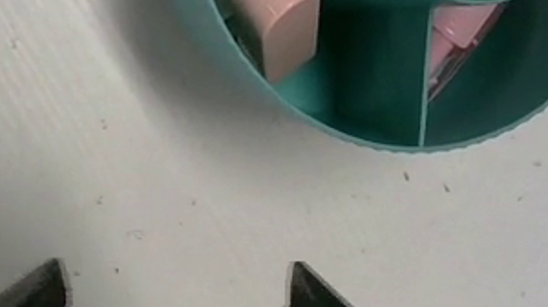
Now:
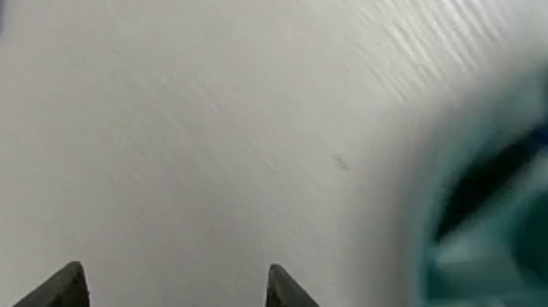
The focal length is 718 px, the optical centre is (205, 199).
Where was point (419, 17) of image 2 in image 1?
out of view
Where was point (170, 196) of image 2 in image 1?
out of view
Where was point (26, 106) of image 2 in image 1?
out of view
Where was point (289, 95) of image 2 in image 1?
out of view
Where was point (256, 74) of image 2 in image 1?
out of view
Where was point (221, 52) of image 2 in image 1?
out of view
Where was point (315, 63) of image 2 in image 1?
out of view
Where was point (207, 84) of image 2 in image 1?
out of view
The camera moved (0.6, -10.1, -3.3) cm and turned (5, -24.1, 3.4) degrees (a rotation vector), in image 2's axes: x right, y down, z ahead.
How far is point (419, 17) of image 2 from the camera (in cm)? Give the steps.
Match in image 1: out of view, so can't triangulate
Depth by eye ~ 28.9 cm
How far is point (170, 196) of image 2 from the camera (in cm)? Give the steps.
Match in image 1: out of view, so can't triangulate
Depth by eye ~ 31.8 cm
